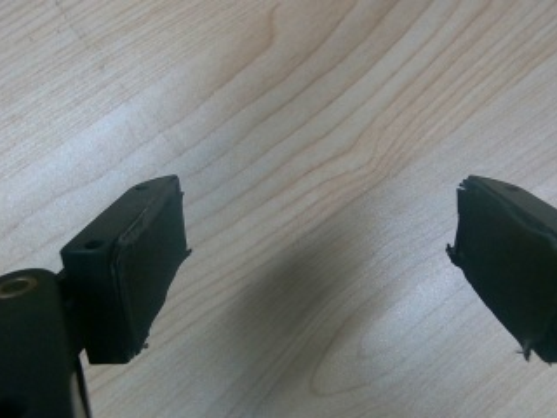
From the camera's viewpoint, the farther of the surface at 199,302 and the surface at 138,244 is the surface at 199,302.
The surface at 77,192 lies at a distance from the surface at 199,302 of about 62 mm.
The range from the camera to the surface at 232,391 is 136 mm.
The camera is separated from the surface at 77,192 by 146 mm.
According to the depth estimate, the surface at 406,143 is 147 mm from the camera.
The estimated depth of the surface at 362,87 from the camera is 151 mm.
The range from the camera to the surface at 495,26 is 154 mm.
